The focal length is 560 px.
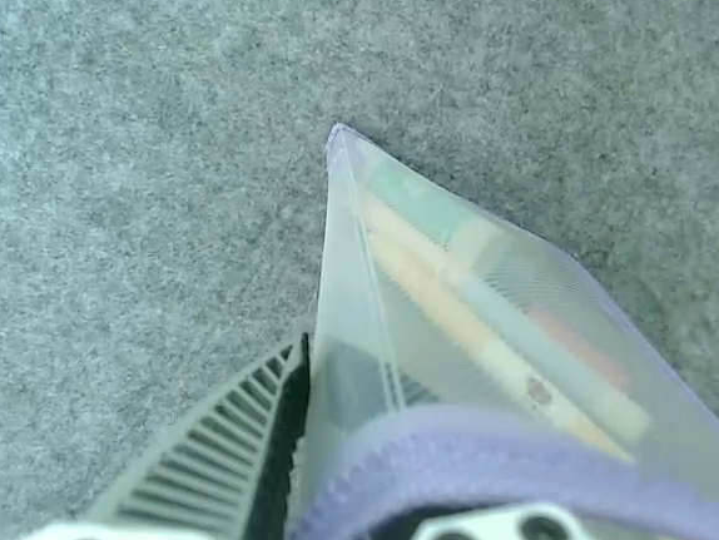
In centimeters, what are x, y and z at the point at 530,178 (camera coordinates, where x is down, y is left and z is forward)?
(-4.5, -8.4, 27.9)

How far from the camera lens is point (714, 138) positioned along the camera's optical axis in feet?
0.968

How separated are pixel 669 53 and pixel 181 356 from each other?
0.929ft

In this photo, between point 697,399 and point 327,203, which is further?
point 697,399

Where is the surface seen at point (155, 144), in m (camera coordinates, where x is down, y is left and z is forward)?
(-0.055, 0.089, 0.248)

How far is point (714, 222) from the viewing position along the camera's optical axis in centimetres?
29.7

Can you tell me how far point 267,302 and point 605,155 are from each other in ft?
0.599

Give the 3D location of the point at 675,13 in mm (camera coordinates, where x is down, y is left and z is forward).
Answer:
(-131, -161, 288)

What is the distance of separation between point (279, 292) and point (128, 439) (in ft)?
0.307

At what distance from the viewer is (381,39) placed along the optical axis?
0.261m

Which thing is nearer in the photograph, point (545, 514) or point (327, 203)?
point (545, 514)

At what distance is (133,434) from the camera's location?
0.256 m

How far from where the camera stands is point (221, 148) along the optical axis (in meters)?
0.253

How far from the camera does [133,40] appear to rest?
0.243 m

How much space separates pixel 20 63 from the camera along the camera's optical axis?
23.6 centimetres

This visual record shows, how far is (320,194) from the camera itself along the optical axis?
10.27 inches

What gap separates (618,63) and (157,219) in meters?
0.236

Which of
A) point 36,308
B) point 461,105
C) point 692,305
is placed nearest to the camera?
point 36,308

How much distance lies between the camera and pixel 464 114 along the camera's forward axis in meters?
0.271

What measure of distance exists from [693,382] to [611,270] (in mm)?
77

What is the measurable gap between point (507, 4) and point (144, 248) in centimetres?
20.6

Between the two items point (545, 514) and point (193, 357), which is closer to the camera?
point (545, 514)

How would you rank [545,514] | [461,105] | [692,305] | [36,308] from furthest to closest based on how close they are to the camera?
[692,305]
[461,105]
[36,308]
[545,514]
